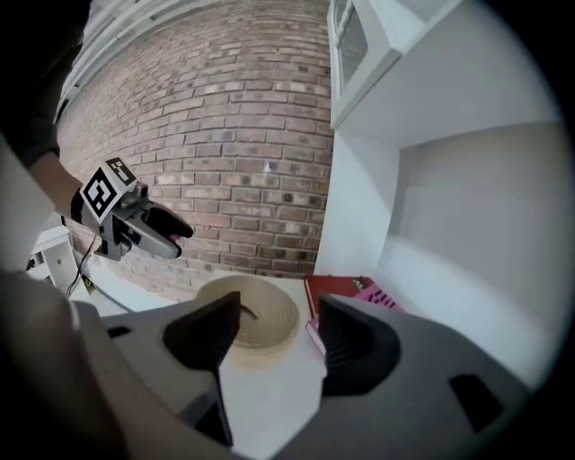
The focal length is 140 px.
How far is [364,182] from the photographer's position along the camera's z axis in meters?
0.371

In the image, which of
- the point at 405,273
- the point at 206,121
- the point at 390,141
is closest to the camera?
the point at 390,141

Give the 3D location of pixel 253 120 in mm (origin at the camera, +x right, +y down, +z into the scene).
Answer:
(-114, -421, 438)

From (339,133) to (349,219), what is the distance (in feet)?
0.870

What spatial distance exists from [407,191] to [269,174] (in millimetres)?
531

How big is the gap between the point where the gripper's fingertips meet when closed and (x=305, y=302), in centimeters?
32.0

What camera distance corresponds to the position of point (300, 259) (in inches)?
23.27

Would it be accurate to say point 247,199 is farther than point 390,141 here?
Yes

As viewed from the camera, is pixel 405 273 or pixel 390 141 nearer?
pixel 390 141

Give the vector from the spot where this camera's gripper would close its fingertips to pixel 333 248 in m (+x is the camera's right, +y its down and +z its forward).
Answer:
(0.175, 0.010, 0.326)

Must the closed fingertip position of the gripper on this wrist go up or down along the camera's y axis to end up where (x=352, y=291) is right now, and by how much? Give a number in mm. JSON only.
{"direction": "down", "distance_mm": 138}

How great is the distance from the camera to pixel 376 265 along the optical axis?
0.446 m

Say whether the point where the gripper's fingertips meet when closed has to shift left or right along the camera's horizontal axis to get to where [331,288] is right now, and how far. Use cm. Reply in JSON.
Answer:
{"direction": "right", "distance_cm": 15.7}

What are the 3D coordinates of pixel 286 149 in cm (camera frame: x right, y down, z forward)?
(1.1, -30.3, 47.2)

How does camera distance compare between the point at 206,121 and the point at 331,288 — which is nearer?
the point at 331,288

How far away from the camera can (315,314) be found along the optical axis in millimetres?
307

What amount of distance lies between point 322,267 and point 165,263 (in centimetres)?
79.7

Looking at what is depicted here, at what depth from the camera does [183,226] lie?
0.247 meters

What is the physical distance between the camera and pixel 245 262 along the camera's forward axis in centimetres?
59.4

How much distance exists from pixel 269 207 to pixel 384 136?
45.7 centimetres

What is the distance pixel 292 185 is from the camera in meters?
0.509

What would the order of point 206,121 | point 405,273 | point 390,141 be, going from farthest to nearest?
point 206,121
point 405,273
point 390,141

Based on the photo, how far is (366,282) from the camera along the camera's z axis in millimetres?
411

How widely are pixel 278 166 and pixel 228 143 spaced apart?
220 mm

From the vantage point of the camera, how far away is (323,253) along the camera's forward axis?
43.9 centimetres

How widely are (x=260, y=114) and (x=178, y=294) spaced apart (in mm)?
1025

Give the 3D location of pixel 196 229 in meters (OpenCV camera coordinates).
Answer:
(-0.391, 0.001, 0.551)
